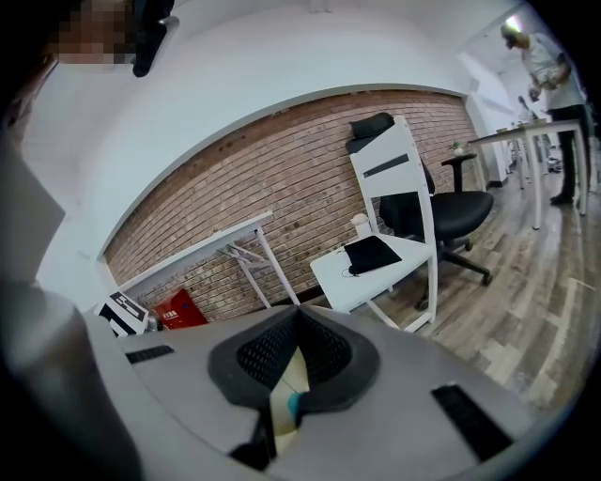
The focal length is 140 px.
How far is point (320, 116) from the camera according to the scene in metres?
0.844

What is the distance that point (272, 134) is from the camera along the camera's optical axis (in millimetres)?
859

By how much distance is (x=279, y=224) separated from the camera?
983 millimetres

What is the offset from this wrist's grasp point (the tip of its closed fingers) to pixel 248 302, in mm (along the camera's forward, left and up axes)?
(969, 439, -481)

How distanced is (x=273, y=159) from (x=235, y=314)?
4.274 ft

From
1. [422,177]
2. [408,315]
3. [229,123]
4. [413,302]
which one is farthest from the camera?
[229,123]

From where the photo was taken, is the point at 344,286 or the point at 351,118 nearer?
the point at 344,286

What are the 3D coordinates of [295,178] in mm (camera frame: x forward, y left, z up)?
(930, 45, 410)

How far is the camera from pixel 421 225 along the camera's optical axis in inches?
20.45

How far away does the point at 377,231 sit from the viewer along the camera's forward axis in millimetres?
677

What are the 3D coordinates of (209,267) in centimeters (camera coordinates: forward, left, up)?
(100.3, 73.8, -23.4)

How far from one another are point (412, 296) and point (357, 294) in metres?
0.595

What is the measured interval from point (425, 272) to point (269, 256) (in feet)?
3.236

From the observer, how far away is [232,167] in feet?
2.915

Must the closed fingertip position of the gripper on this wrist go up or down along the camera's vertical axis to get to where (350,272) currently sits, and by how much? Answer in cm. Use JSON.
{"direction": "down", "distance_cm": 6.6}

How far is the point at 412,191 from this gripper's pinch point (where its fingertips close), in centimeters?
50.0

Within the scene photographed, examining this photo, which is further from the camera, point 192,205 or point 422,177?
point 192,205

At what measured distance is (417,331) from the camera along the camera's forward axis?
0.465 m

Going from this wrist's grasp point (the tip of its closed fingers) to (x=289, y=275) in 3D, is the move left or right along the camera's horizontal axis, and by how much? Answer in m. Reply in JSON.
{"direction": "left", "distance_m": 0.086}

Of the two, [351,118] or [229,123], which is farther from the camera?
[351,118]

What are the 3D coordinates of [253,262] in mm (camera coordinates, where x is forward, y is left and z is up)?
(839, 302, -152)

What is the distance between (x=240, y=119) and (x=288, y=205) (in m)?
0.672

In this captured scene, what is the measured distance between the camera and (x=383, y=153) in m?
0.427

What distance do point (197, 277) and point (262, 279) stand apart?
578 millimetres

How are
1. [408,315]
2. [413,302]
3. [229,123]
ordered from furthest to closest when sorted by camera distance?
[229,123], [413,302], [408,315]

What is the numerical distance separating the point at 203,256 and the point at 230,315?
3.102ft

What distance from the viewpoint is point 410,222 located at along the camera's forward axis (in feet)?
1.853
